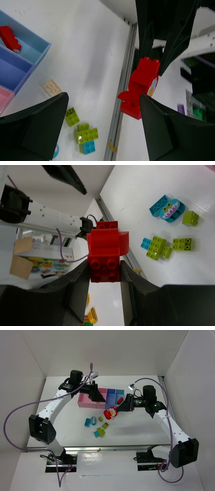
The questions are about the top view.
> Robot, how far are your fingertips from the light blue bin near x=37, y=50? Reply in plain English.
Right now, the light blue bin near x=37, y=50 is 320 millimetres from the gripper tips.
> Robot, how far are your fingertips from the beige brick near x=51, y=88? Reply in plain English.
Right now, the beige brick near x=51, y=88 is 259 millimetres from the gripper tips.
